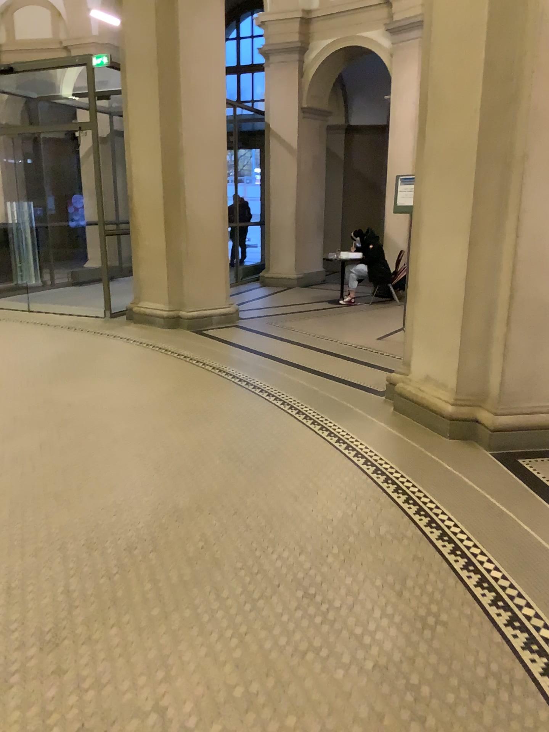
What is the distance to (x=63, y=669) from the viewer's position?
2021 mm

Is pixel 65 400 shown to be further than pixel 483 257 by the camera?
Yes

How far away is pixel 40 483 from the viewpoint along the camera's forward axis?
335cm

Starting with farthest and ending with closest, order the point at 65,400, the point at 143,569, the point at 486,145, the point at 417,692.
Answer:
the point at 65,400
the point at 486,145
the point at 143,569
the point at 417,692

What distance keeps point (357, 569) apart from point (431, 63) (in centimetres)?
323

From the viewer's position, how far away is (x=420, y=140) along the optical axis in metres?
4.32

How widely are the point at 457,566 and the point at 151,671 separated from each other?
134 centimetres

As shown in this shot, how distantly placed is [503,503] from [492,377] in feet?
3.27

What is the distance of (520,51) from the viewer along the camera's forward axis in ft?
11.2

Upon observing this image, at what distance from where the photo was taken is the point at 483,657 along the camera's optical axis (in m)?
2.08

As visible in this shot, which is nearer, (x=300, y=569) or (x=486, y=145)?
(x=300, y=569)

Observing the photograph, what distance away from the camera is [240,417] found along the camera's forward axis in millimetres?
4379

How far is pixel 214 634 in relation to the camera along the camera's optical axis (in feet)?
7.17

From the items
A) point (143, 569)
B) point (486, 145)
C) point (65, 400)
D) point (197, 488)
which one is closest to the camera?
point (143, 569)

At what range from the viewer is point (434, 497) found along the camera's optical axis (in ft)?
10.5

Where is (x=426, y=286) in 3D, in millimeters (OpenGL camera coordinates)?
(1091, 514, -4328)

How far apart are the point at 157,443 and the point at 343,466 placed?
3.97ft

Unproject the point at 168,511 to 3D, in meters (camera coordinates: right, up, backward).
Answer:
(-0.53, -0.78, -3.07)

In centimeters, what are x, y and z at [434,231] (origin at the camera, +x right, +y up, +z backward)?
(111, 87, -417)

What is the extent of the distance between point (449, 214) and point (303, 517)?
7.25 feet

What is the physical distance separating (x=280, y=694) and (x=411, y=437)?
92.8 inches

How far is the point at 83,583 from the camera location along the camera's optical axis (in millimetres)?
2477
